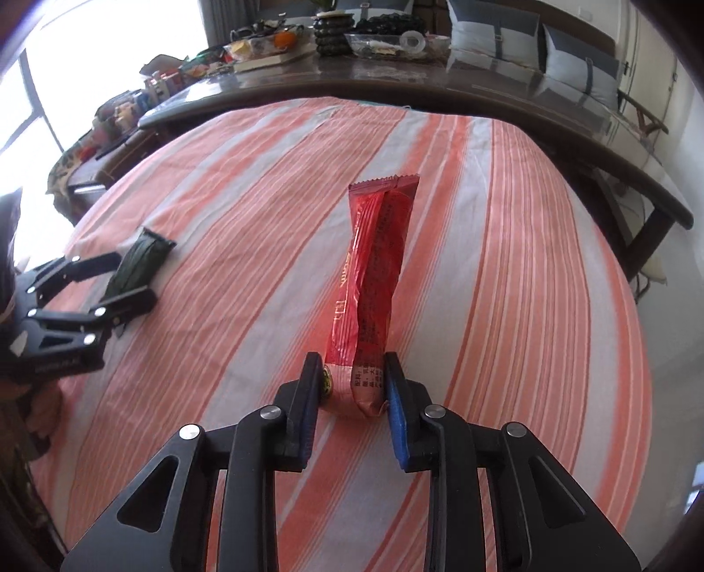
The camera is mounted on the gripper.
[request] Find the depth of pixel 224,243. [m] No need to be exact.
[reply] 0.18 m
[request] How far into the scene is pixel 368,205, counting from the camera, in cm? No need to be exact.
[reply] 12 cm
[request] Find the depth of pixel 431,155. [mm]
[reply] 222 mm
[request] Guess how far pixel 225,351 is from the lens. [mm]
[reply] 135 mm
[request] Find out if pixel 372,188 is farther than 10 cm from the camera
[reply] Yes
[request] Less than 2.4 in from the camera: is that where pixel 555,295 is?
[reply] No
